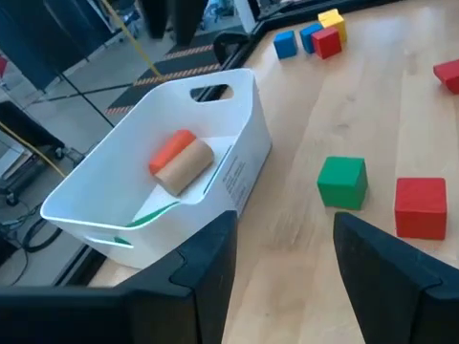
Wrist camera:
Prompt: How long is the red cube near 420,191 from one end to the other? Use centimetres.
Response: Probably 4.0 cm.

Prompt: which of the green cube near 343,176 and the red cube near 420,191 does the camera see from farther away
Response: The green cube, it's more distant.

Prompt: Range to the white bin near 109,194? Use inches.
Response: Looks like 12.0 in.

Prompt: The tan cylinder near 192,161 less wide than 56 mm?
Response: yes

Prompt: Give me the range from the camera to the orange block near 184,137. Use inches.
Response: Close to 14.0 in.

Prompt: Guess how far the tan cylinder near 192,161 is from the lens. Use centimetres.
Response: About 32.6 cm from the camera.

